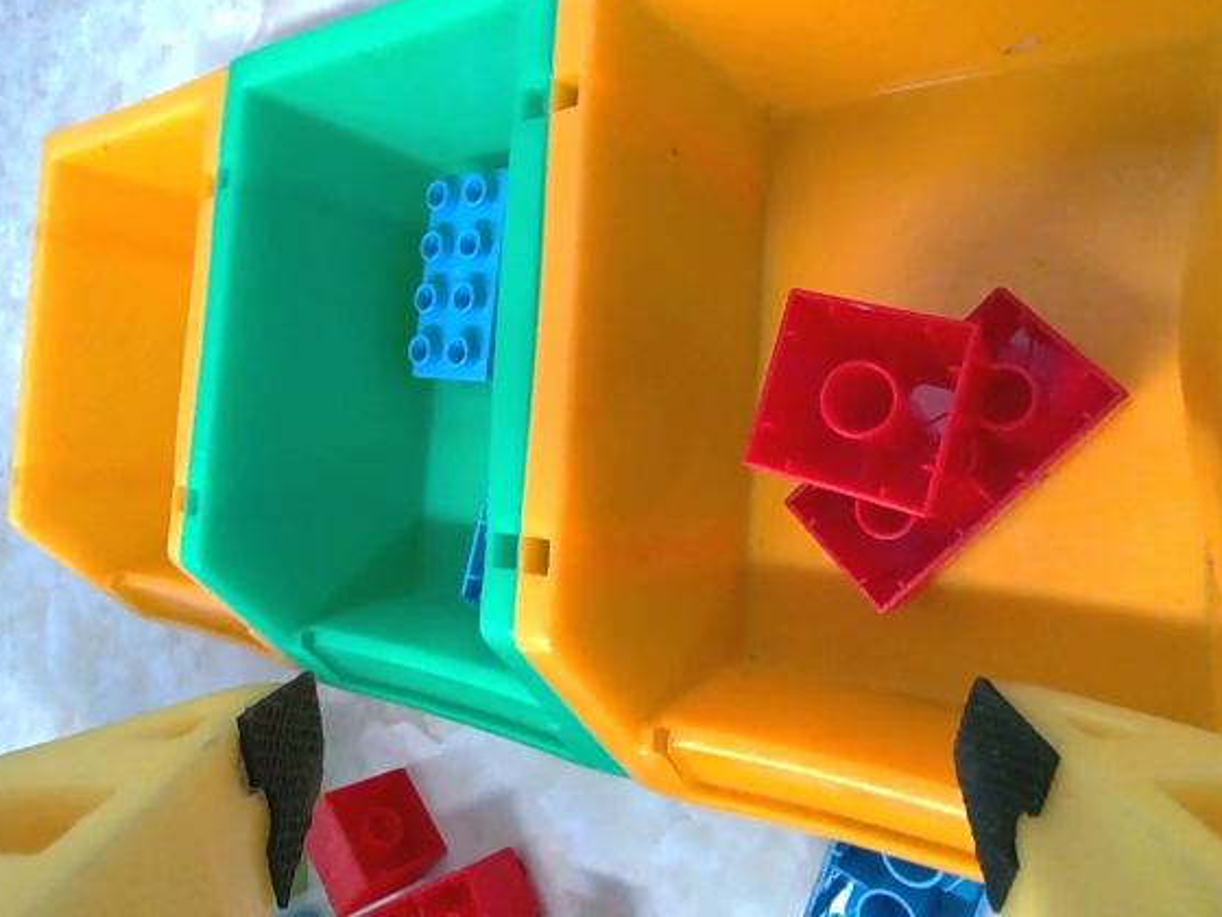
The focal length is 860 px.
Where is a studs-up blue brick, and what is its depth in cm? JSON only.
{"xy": [452, 300], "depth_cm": 25.5}
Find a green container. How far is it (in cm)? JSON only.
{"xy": [341, 470], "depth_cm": 25.6}
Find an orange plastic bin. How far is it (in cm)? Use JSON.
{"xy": [915, 88], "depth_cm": 20.4}
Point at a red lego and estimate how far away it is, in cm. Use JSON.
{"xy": [372, 841], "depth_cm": 26.3}
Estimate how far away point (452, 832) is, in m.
0.276
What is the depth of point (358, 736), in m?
0.304
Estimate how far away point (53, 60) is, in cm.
50.5
